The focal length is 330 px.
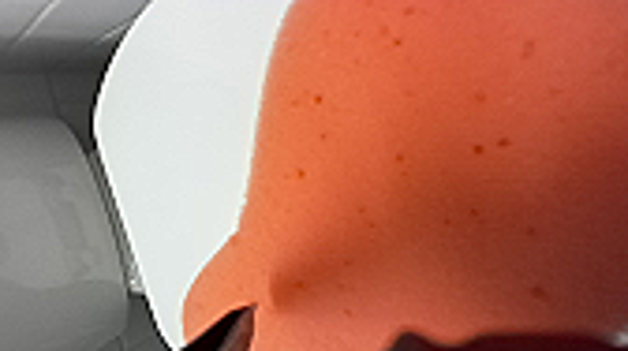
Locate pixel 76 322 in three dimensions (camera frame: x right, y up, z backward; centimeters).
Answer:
(-24.0, -15.2, -34.0)

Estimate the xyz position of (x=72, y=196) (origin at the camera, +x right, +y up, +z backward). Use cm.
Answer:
(-25.1, -1.9, -35.1)

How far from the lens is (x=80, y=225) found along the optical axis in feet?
1.156

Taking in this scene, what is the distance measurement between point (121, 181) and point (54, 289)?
0.130 metres

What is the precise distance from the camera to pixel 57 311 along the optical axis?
332mm

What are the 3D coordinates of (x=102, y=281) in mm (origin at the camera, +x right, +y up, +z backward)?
(-223, -114, -357)

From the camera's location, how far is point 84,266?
1.149 ft

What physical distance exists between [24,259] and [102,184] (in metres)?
0.101

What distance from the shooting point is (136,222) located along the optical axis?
33.1cm

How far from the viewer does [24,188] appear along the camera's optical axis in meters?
0.337

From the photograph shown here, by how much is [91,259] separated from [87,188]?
0.078 metres

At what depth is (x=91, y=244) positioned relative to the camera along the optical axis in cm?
35.6

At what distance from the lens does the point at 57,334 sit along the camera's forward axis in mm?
330

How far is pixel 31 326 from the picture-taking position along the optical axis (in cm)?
31.9

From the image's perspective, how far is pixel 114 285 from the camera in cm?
36.2
